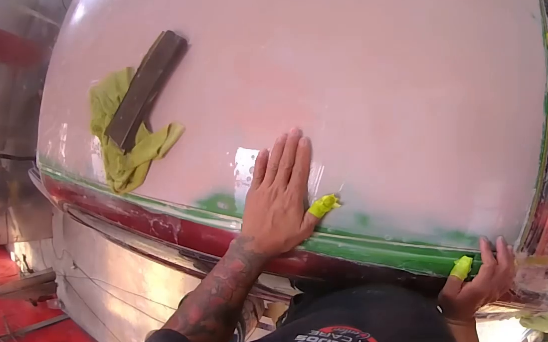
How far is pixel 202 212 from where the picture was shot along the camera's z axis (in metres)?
0.502

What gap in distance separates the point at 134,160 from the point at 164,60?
18.8 centimetres

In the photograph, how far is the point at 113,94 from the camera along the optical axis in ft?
1.848

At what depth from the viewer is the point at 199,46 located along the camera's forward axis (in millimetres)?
497

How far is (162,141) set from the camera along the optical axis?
0.510 meters

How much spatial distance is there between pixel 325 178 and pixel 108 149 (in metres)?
0.424

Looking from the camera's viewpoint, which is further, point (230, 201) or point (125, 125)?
point (125, 125)

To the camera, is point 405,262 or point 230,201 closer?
point 405,262

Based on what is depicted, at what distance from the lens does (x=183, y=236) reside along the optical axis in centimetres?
53.0

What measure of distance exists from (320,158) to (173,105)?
0.915ft

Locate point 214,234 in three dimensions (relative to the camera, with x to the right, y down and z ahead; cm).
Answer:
(-10.1, 10.5, 50.1)

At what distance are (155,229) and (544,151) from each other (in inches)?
27.50

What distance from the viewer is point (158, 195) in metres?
0.534

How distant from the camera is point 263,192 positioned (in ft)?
1.403

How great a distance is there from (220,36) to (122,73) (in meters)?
0.242

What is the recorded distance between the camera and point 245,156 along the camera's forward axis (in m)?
0.461

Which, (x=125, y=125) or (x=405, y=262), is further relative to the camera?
(x=125, y=125)

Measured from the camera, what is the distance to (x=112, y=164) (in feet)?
1.796

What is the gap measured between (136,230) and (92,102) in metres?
0.296

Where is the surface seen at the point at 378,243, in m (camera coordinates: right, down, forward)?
(0.144, 0.105, 0.410)

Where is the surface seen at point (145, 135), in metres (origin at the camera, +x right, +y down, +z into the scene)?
(-0.235, -0.059, 0.521)
